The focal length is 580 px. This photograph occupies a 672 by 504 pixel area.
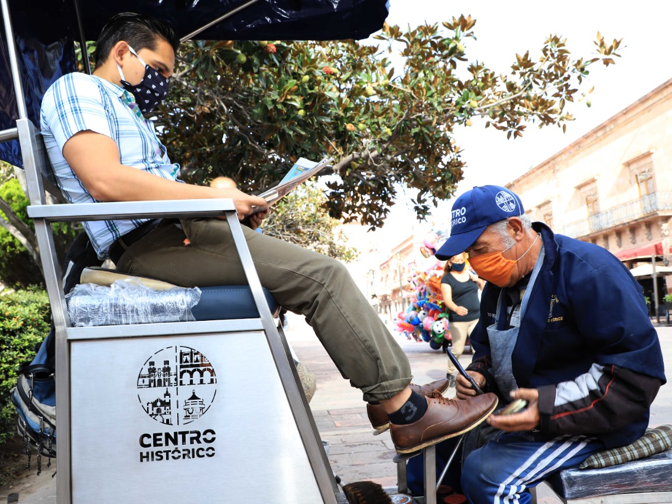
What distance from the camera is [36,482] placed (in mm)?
4114

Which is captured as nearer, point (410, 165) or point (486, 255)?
point (486, 255)

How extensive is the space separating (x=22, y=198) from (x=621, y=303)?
1496 centimetres

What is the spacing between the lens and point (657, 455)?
1844mm

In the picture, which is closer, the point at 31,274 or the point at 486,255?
the point at 486,255

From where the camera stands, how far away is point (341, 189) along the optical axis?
9.16m

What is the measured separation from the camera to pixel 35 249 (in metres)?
9.46

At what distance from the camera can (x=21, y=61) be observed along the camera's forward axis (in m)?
2.51

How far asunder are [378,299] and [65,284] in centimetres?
7376

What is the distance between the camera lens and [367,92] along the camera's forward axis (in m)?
7.22

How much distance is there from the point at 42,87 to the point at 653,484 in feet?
9.52

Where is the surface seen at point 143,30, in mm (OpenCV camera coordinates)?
(-735, -848, 2222)

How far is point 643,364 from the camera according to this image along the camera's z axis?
1732mm

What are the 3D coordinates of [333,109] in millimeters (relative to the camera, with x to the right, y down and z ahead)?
(-33, -1658, 6700)

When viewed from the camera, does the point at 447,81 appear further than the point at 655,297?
No

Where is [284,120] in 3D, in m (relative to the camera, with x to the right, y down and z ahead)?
(-0.54, -1.39, 6.11)

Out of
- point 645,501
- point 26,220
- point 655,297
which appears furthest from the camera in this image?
point 655,297

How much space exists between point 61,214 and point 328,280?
0.78 meters

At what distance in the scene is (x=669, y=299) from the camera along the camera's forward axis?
2102 centimetres

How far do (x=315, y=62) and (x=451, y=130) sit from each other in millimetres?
2901

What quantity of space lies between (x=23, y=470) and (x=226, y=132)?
440 cm

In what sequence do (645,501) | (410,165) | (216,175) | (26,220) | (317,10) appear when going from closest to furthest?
(645,501), (317,10), (216,175), (410,165), (26,220)

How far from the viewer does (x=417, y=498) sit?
84.6 inches
